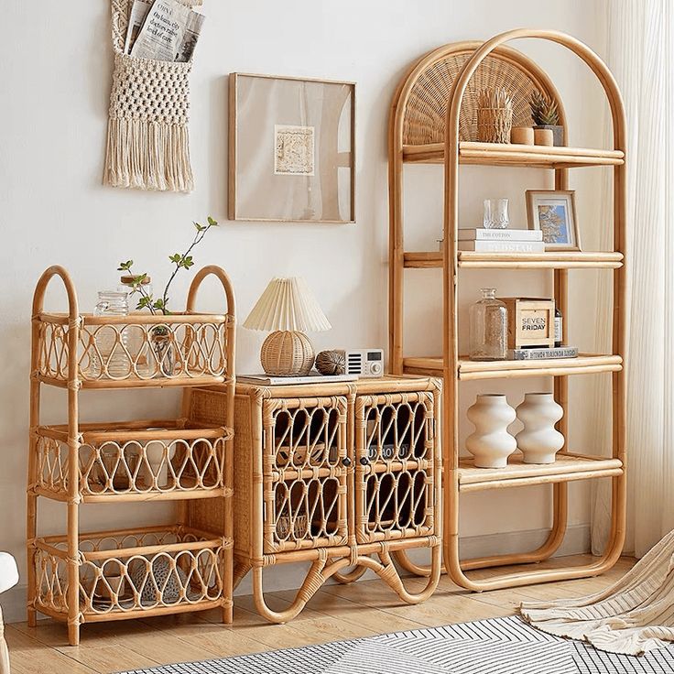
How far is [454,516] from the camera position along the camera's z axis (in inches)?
142

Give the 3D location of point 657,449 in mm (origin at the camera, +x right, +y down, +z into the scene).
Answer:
(1110, 388, 4156)

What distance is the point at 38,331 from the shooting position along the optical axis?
3211 millimetres

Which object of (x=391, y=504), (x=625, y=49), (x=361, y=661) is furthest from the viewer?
(x=625, y=49)

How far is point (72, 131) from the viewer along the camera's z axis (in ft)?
11.1

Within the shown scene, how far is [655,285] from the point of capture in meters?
4.15

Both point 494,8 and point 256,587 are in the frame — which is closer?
point 256,587

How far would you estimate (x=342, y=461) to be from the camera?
11.1 feet

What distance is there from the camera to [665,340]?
4.15m

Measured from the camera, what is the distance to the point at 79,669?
9.55 ft

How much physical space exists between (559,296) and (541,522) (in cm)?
80

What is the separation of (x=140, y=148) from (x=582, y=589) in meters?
1.90

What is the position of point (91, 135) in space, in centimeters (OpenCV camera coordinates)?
(-69, -57, 340)

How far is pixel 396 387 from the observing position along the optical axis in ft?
11.4

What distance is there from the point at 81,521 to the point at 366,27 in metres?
1.77

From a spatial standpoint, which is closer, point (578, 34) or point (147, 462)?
point (147, 462)

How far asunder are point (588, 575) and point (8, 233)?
6.93ft

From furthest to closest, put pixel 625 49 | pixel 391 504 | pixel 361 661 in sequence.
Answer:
pixel 625 49 → pixel 391 504 → pixel 361 661

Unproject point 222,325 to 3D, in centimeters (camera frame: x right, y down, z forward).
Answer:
(-34, -3, 352)

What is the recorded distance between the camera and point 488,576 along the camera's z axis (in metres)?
3.92

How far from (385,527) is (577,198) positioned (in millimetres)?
1479

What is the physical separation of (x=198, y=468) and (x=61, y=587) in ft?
1.59

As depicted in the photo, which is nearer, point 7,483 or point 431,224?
point 7,483
